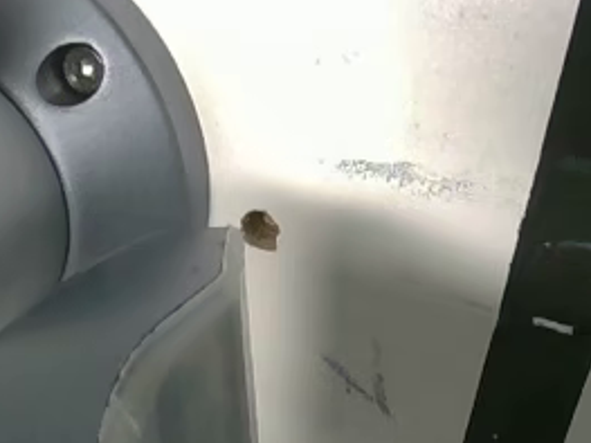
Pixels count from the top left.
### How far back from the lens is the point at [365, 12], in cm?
The camera sees the point at [365, 12] at a depth of 16.5 cm.

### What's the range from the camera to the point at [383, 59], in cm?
The z-distance from the camera to the point at [383, 59] is 16.7 cm.

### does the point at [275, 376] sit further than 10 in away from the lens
no

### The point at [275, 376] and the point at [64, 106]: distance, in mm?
A string stretched from the point at [275, 376] to the point at [64, 106] would measure 78 mm.

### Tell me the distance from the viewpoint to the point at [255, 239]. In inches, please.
The depth of the point at [255, 239] is 7.5 in.

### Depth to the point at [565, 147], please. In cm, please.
The point at [565, 147] sits 16.2 cm from the camera.

